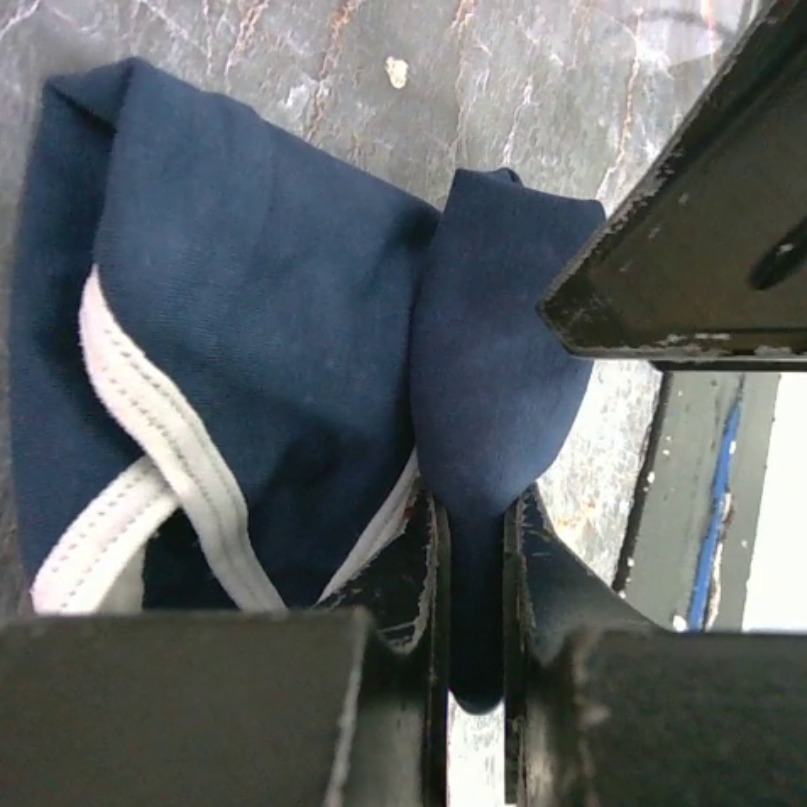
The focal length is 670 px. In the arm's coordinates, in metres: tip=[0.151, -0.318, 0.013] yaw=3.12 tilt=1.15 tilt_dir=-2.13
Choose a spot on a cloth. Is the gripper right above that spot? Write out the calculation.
Cloth: at (247, 320)
Where the gripper would land: (439, 488)
Offset right in the picture ≈ -0.059 m
Offset up in the picture ≈ 0.032 m
Picture right, in the arm's axes = (cos(yaw), sin(yaw)) = (cos(3.12), sin(3.12)) = (-1.000, 0.022)
Picture up, in the arm's axes = (-sin(yaw), cos(yaw)) = (-0.022, -1.000)
Move = offset right × picture right + offset up × picture up = -0.059 × (-1.000, 0.022) + 0.032 × (-0.022, -1.000) = (0.058, -0.033) m
Goal = tip + move = (0.151, -0.318) + (0.058, -0.033) = (0.209, -0.351) m
Length of the move = √(0.058² + (-0.033)²) = 0.067 m
Lined up (within 0.02 m)? 0.067 ≥ 0.02, so no
